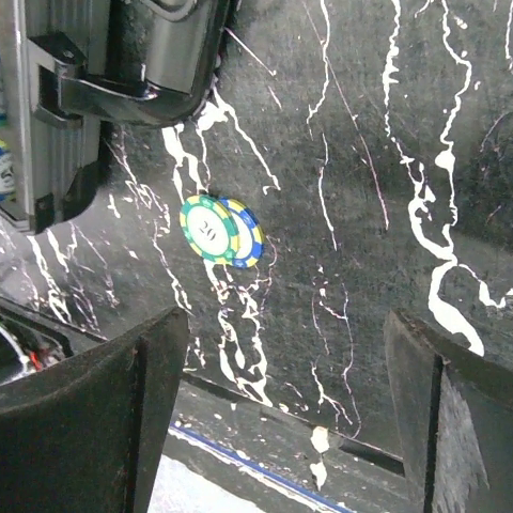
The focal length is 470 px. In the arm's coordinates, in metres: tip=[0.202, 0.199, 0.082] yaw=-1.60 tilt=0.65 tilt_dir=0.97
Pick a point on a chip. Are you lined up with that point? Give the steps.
Chip: at (207, 223)
Where the gripper would land if lowered vertically: (375, 231)
Gap right in the image ≈ -0.093 m
Gap up in the image ≈ -0.018 m
Image right, in the arm's axes = (cos(yaw), sin(yaw)) = (cos(-1.60), sin(-1.60)) = (-0.029, -1.000)
Image up, in the arm's axes = (-sin(yaw), cos(yaw)) = (1.000, -0.029)
Move = gap right * image right + gap up * image up = -0.093 * (-0.029, -1.000) + (-0.018) * (1.000, -0.029) = (-0.015, 0.094) m
Target = tip + move = (0.202, 0.199) + (-0.015, 0.094) = (0.187, 0.293) m
Length of the move = sqrt((-0.015)^2 + 0.094^2) = 0.095 m
Lined up (within 0.02 m)? 0.095 >= 0.02, so no
